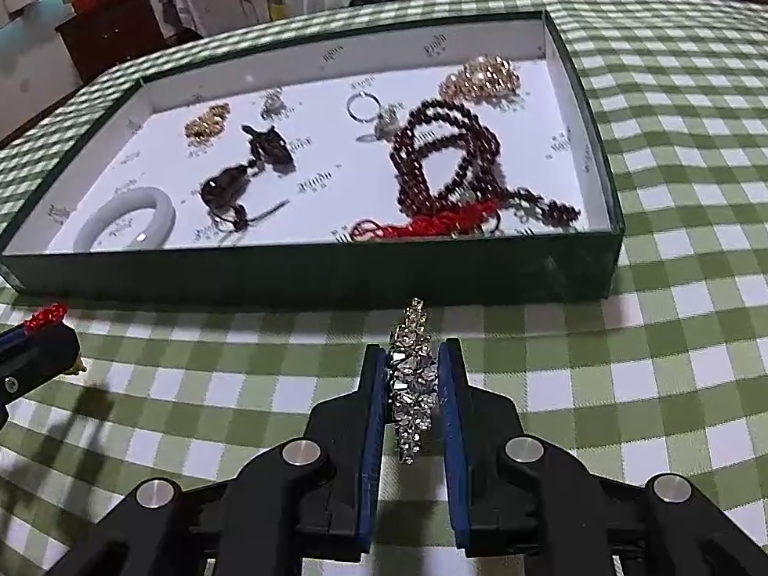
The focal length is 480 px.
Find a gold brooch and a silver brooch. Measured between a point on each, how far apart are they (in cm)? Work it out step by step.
Gold brooch: at (487, 77), depth ≈ 27.4 cm
Silver brooch: at (413, 364), depth ≈ 12.4 cm
Gap in the image plane ≈ 13.7 cm
Depth gap = 27.4 − 12.4 = 15.0 cm
Total distance = √(gap in the image plane² + depth gap²) = √(13.7² + 15.0²) = 20.3 cm
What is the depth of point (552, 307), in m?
0.167
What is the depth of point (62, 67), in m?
1.901
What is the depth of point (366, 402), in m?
0.092
